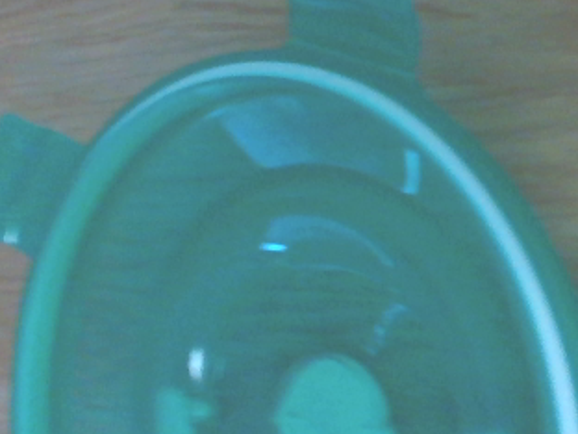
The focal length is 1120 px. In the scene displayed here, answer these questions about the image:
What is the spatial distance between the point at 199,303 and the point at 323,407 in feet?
0.14

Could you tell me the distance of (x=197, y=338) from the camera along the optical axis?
0.27 metres

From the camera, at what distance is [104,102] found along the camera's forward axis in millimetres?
324

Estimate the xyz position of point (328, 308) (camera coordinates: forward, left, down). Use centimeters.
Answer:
(24.6, -0.9, 2.0)

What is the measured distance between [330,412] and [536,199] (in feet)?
0.21

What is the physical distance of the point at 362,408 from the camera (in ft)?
0.79

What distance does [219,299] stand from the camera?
0.27 metres

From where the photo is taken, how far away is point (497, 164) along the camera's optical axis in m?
0.21

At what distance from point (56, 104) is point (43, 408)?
0.10 metres

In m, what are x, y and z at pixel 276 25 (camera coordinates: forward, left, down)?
(0.281, 0.003, -0.048)

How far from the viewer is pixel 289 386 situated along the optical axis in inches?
10.07

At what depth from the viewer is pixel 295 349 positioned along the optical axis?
0.836 ft

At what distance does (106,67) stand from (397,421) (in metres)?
0.14

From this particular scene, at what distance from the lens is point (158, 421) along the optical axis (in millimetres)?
280

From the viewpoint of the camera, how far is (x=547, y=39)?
23.0cm

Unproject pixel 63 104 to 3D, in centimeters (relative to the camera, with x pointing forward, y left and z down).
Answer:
(33.6, 6.6, -3.3)
